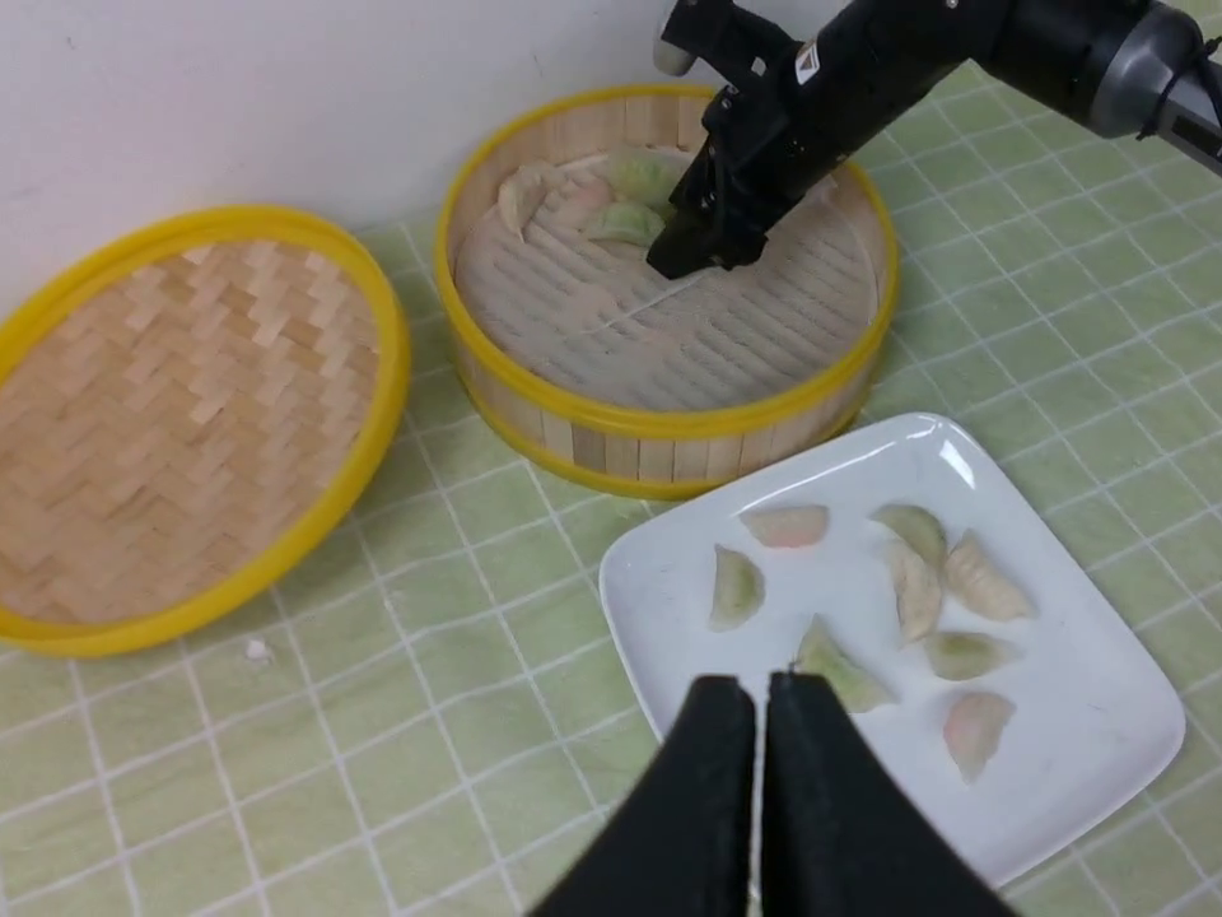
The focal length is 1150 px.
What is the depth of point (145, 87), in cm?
58.4
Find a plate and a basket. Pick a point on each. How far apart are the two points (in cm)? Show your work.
Plate: pixel (1092, 736), depth ≈ 56.5 cm
Basket: pixel (651, 380), depth ≈ 64.0 cm
Gap across the image ≈ 28.7 cm
Depth gap = 64.0 − 56.5 = 7.5 cm
Distance = √(gap across the image² + depth gap²) = √(28.7² + 7.5²) = 29.7 cm
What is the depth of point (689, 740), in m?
0.099
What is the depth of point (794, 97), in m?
0.549
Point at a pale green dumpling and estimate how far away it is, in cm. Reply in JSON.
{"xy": [628, 224], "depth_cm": 68.9}
